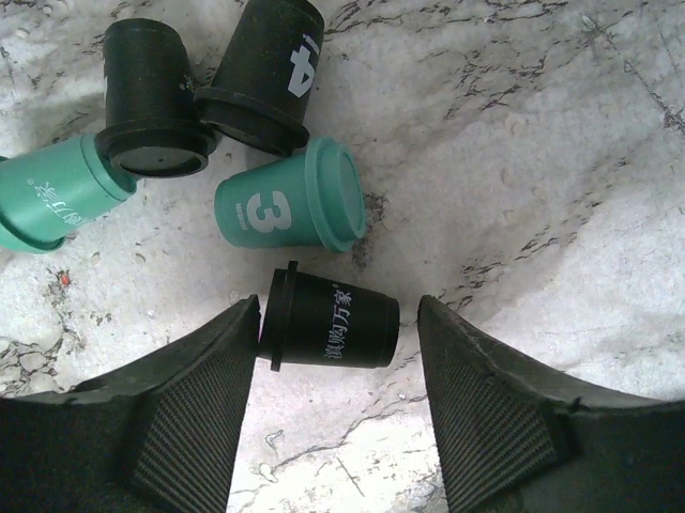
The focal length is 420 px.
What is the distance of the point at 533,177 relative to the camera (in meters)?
0.142

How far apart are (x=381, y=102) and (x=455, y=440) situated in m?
0.108

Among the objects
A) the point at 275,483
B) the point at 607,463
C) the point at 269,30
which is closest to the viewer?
the point at 607,463

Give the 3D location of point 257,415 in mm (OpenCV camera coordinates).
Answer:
(-36, 63, 170)

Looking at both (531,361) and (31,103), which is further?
(31,103)

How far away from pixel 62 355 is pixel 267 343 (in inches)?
4.37

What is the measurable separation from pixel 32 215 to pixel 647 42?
8.08 inches

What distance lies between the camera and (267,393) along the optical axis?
16.8 cm

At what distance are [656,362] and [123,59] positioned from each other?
203mm

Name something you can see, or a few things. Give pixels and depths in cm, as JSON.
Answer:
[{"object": "teal capsule", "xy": [288, 207], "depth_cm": 12.2}, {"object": "black capsule", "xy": [330, 331], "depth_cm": 12.8}]

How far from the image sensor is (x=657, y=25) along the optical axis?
13.1 centimetres

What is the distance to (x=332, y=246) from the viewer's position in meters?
0.126

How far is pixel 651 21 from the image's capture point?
13.1cm

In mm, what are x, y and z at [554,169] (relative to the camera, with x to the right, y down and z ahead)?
(71, -30, 141)

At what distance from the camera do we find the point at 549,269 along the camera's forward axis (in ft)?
0.480

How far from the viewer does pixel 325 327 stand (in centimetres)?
12.7

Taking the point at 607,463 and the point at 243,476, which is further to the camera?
the point at 243,476

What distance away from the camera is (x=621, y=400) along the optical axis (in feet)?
0.206
